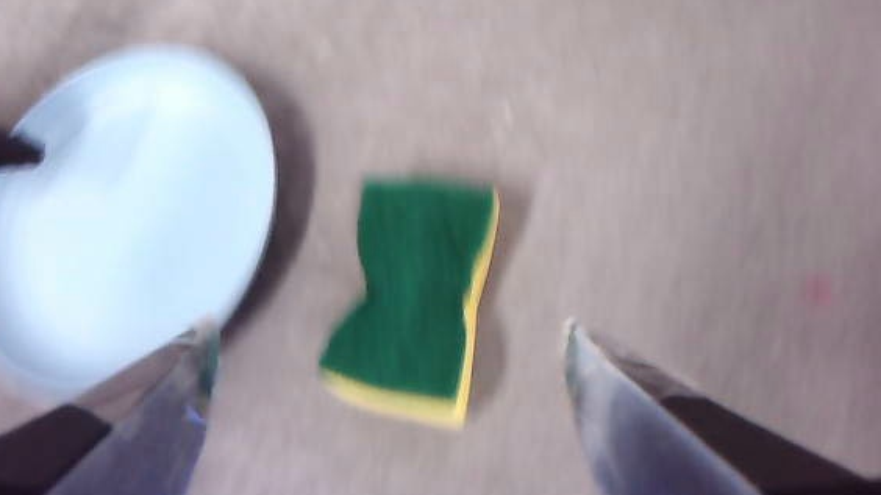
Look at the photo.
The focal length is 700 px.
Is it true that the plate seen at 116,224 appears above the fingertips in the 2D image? Yes.
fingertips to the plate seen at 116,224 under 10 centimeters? no
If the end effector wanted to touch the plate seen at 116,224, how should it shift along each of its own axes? Using the gripper's own axes, the move from the fingertips to the plate seen at 116,224 is 6.5 inches to the left, 3.6 inches down and 10.8 inches forward.
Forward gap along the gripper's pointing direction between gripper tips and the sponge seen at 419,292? Approximately 6.3 inches.
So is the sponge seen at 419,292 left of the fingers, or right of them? Right, judging by the image.
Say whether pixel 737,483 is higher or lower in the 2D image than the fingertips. Pixel 737,483 is lower in the 2D image.
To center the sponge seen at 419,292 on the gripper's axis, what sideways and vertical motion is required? Shift 0.5 inches to the right and 3.0 inches down.
